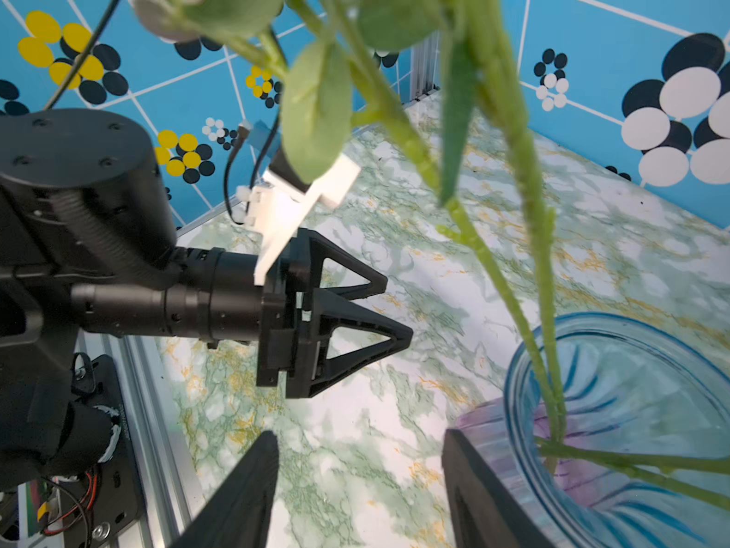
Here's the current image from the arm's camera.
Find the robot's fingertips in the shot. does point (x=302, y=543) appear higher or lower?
lower
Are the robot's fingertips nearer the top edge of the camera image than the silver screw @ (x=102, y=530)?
yes
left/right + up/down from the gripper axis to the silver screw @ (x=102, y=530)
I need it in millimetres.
left by 246, then down by 257
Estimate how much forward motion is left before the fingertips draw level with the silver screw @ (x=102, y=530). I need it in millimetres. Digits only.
100
